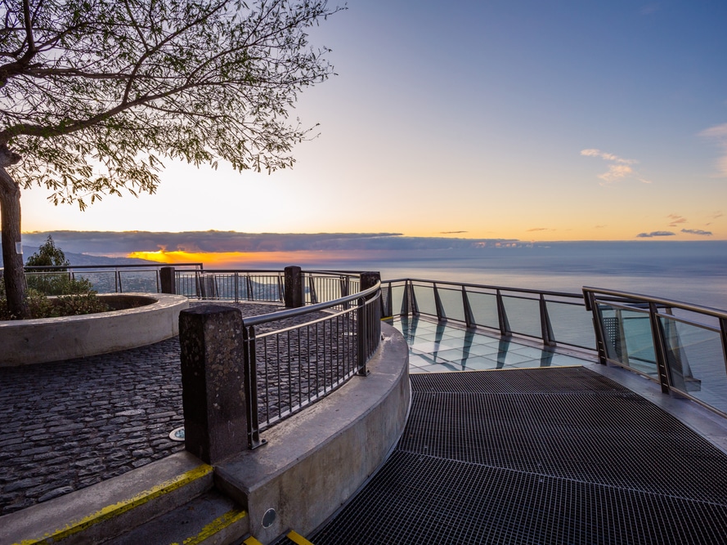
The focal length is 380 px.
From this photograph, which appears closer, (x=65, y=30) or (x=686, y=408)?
(x=686, y=408)

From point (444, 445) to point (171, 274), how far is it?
13051mm

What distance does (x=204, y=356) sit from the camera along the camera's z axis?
2.74m

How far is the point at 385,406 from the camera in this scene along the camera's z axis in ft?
13.5

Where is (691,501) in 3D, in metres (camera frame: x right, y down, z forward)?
(2.62, 1.84, 3.15)

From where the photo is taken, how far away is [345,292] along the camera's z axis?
1122 cm

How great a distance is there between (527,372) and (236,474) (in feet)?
19.9

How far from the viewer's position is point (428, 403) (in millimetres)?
5618

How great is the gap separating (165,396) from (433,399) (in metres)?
3.67

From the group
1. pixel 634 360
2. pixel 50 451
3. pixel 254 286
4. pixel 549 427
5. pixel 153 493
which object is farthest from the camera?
pixel 254 286

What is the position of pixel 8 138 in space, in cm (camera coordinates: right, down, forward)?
(-722, -272, 754)

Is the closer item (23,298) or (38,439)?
(38,439)

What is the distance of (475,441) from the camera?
167 inches

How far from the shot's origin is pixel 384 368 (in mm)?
5003

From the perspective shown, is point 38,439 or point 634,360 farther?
point 634,360

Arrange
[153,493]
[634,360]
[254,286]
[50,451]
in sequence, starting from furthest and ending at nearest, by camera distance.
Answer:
1. [254,286]
2. [634,360]
3. [50,451]
4. [153,493]

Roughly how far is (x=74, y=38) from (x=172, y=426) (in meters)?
8.28

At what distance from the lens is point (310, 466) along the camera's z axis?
2.96 metres

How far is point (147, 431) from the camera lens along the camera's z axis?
11.5 ft

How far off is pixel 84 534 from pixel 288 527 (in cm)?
129

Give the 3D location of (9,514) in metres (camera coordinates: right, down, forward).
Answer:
(-2.18, 1.49, 2.28)

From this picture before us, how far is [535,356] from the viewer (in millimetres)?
8658

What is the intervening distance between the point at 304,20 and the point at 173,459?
31.5 feet
